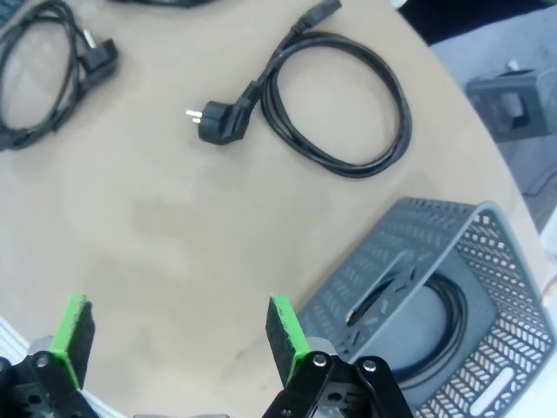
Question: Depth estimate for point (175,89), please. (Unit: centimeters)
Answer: 32.4 centimeters

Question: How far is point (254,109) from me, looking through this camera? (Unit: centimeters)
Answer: 30.8 centimeters

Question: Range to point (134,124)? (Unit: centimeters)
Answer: 32.4 centimeters

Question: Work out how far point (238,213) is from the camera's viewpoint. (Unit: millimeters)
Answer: 330 millimeters

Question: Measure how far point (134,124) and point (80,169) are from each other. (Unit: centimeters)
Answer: 8.3 centimeters

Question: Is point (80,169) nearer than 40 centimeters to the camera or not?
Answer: yes

